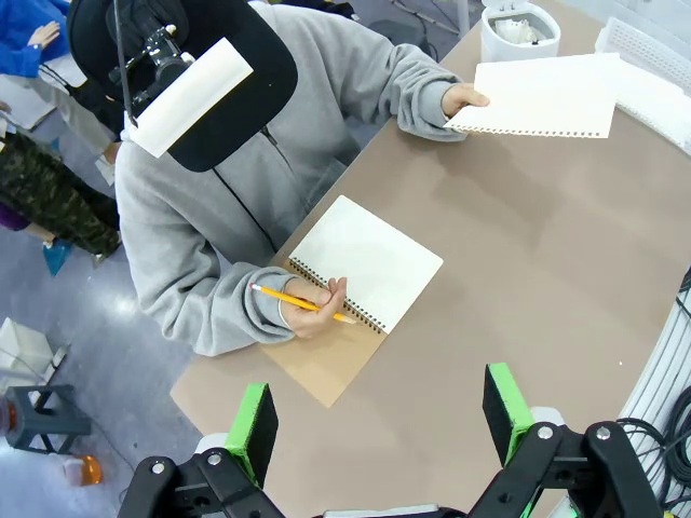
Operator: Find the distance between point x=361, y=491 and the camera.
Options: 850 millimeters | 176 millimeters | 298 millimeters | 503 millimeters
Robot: 503 millimeters
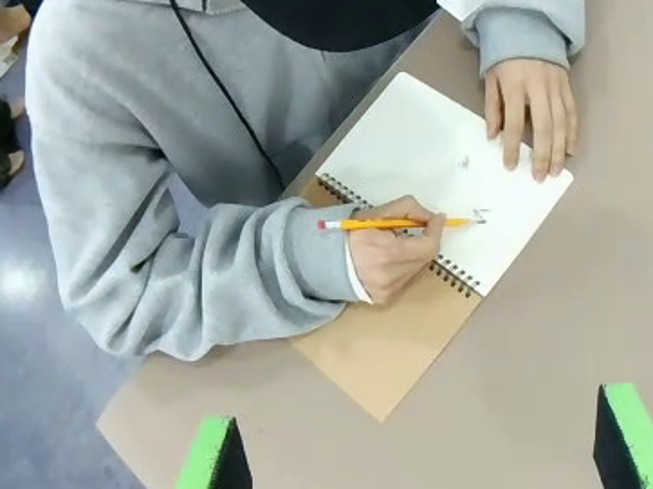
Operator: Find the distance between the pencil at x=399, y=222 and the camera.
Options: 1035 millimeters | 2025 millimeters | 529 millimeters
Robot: 529 millimeters
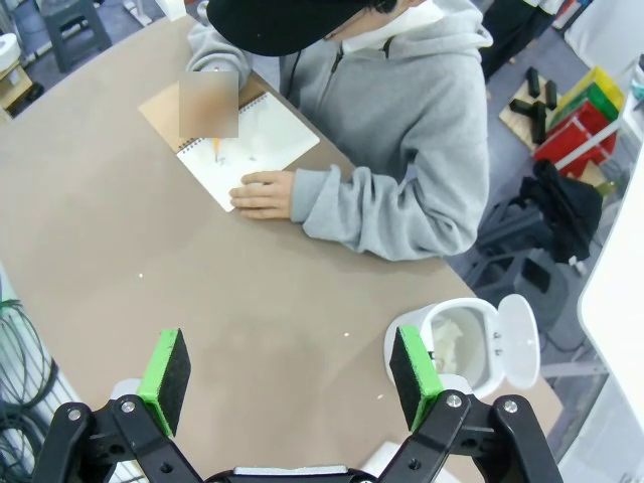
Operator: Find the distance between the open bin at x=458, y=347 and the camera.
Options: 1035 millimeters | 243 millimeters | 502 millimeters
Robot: 502 millimeters
